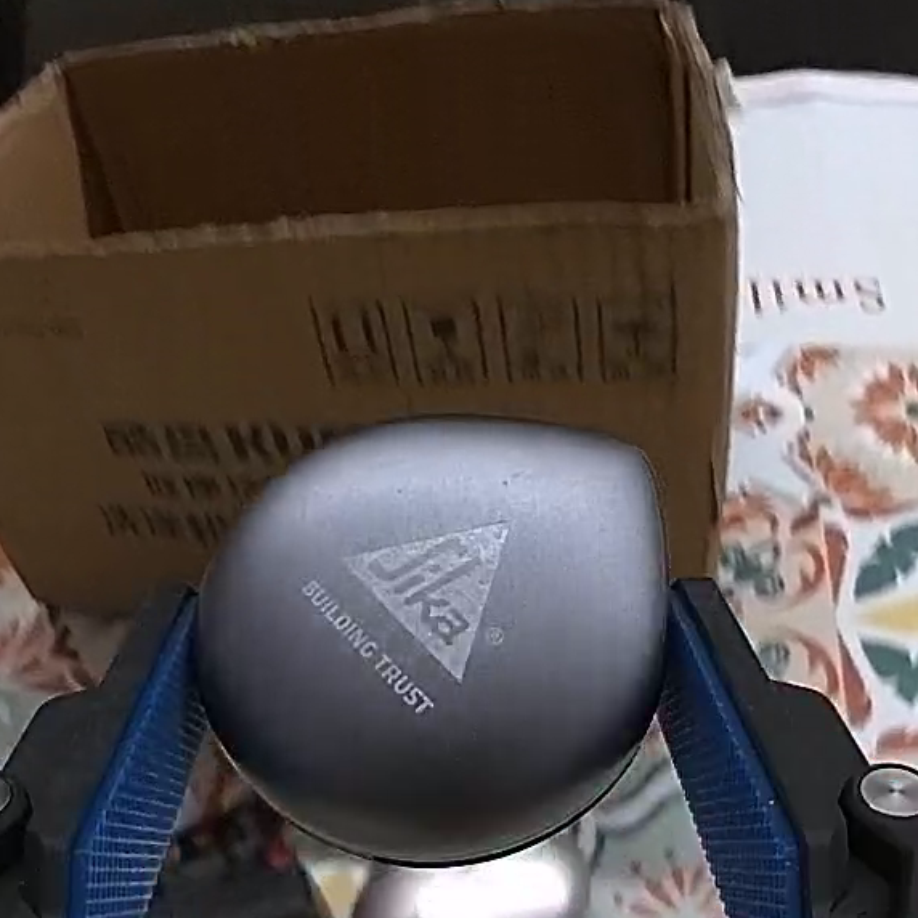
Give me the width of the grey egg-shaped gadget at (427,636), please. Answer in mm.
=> 49 mm
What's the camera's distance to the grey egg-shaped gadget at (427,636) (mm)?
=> 95 mm
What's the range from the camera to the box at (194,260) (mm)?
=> 219 mm
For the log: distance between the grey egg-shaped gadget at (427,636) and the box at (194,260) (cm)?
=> 14.3 cm
